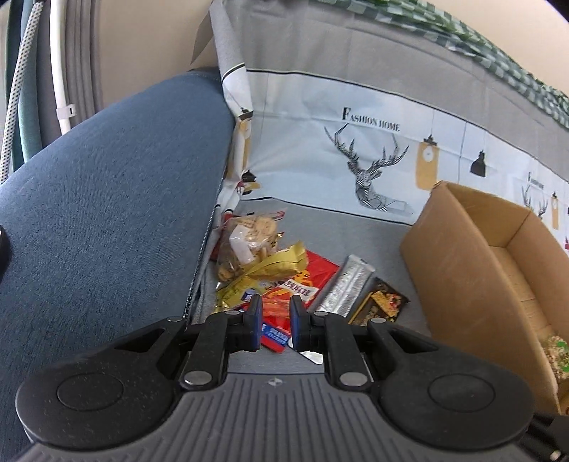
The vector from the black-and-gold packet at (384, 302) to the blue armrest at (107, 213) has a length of 291 mm.
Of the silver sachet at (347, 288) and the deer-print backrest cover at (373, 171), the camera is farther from the deer-print backrest cover.
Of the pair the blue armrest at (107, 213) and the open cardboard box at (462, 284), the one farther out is the open cardboard box.
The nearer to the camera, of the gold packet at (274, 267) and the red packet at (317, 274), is the gold packet.
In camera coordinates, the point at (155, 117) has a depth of 238 mm.
